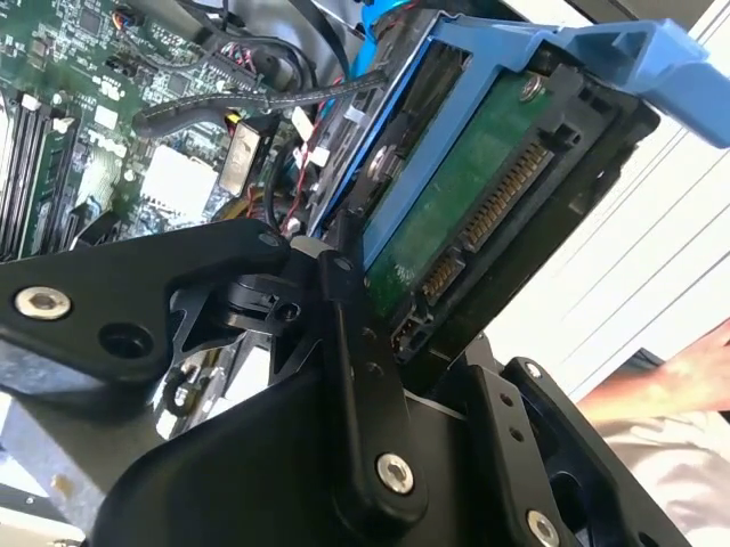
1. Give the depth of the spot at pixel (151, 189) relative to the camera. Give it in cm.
33.0 cm
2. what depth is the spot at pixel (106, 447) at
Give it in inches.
2.4 in
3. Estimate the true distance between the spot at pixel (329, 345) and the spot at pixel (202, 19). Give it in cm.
26.8 cm
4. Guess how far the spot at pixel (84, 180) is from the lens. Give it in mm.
331 mm
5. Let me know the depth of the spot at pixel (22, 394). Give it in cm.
6.2 cm
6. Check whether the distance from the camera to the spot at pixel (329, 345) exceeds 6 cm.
yep
